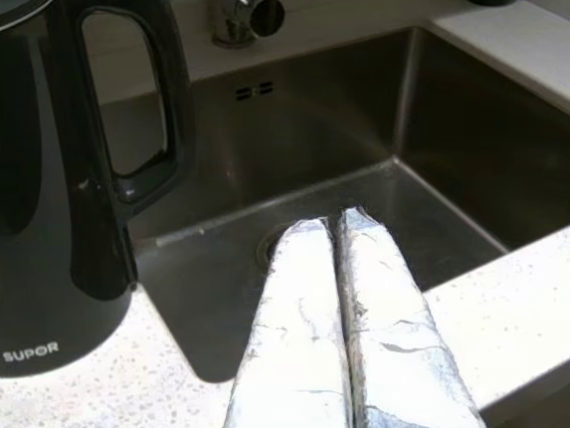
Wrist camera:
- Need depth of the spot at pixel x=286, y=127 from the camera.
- That's 31.9 inches.
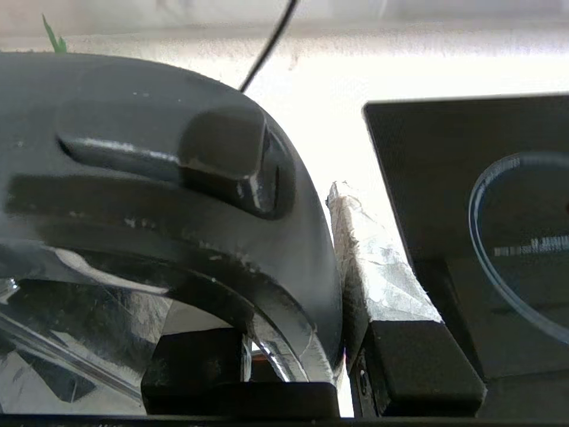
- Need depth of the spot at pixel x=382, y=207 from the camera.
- That's 15.0 inches.
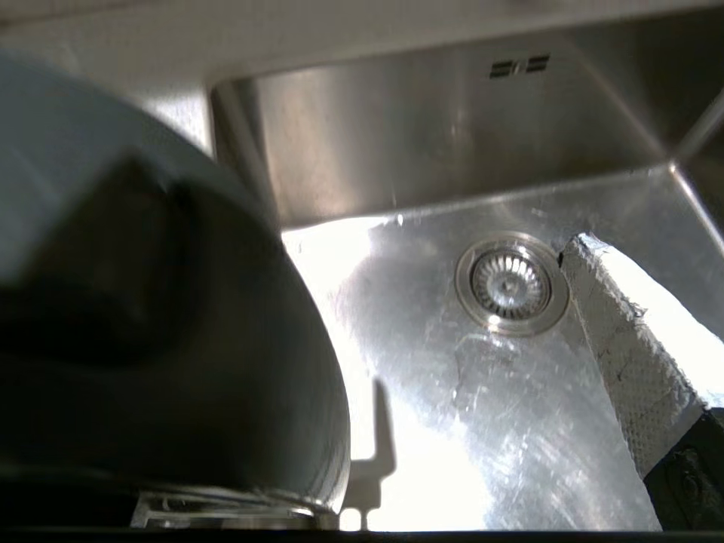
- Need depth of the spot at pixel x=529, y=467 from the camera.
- That's 17.7 inches.
